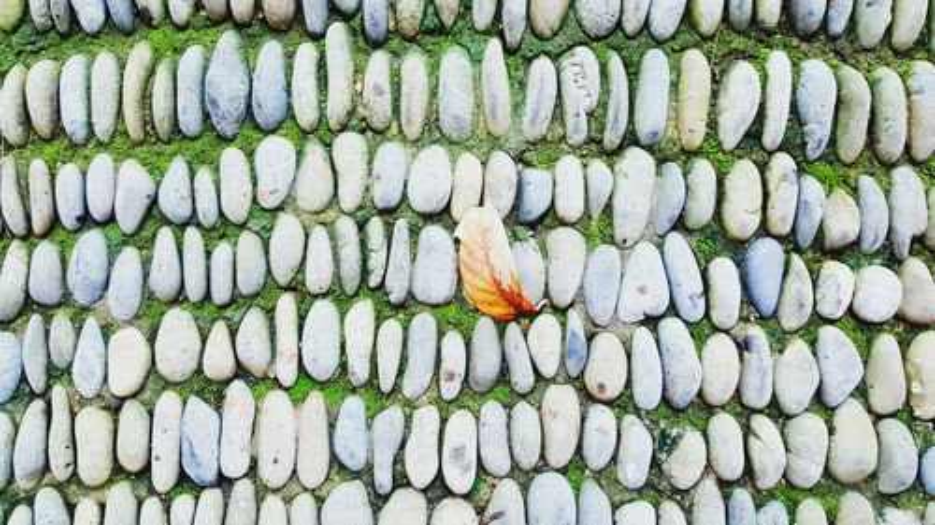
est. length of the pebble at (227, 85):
0.07 m
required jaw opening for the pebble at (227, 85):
0.03 m
